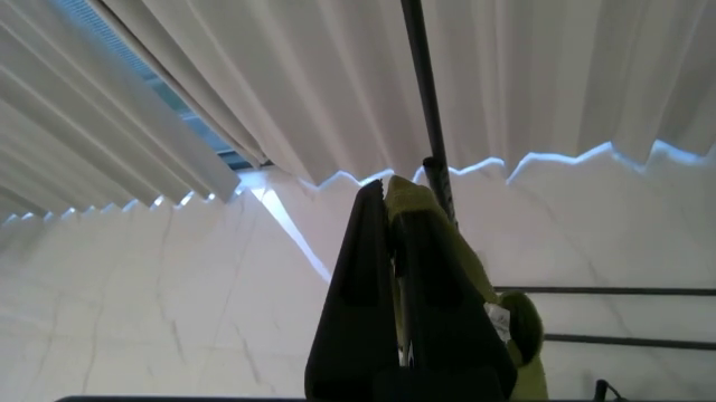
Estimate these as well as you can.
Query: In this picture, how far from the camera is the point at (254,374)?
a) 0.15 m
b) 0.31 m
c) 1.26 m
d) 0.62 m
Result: c
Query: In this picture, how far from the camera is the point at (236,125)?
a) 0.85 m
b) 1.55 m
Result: b
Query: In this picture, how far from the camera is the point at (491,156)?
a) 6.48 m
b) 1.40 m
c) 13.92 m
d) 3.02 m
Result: b
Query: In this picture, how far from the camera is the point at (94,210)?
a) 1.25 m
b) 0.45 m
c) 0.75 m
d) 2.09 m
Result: d
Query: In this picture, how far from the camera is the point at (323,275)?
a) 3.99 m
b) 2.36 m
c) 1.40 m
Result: c
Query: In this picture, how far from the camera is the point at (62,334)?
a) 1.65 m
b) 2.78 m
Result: a
